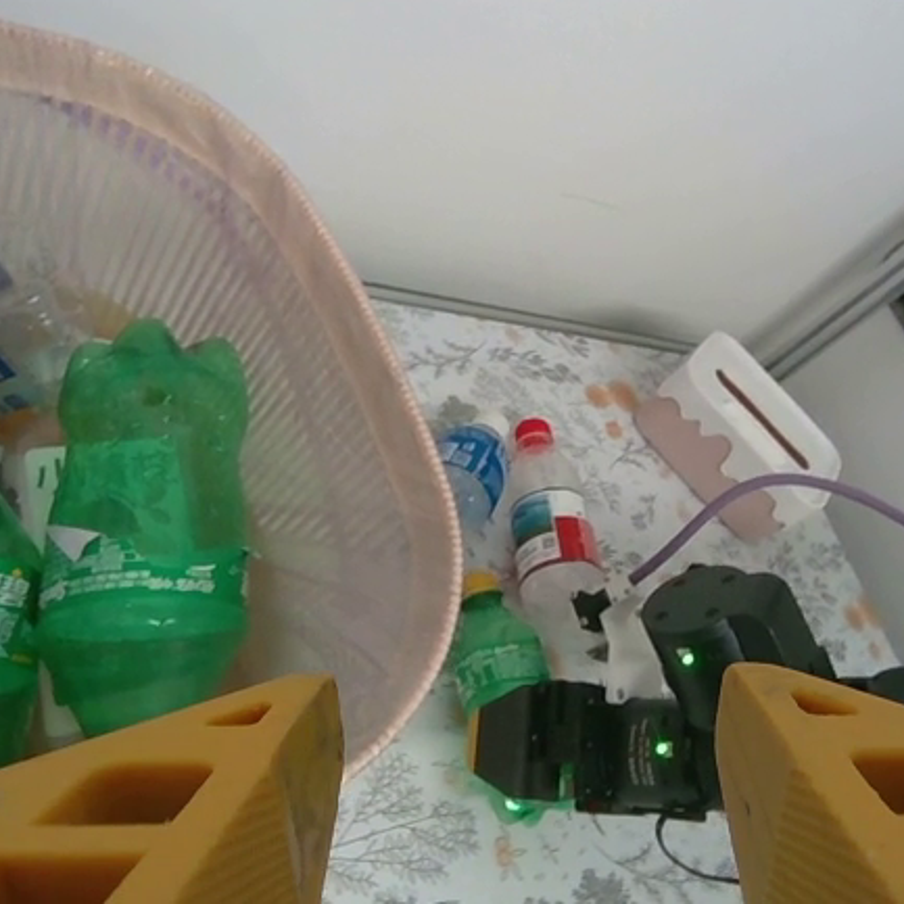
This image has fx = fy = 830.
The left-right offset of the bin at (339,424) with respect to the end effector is 62 millimeters to the left.
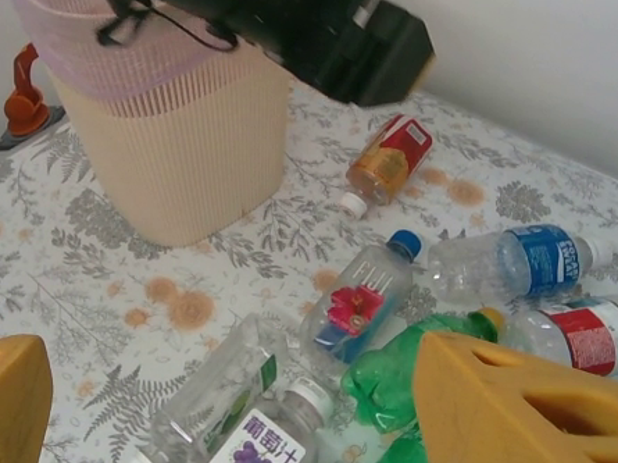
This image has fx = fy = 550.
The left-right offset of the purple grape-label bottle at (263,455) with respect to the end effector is 25 millimeters to the right.
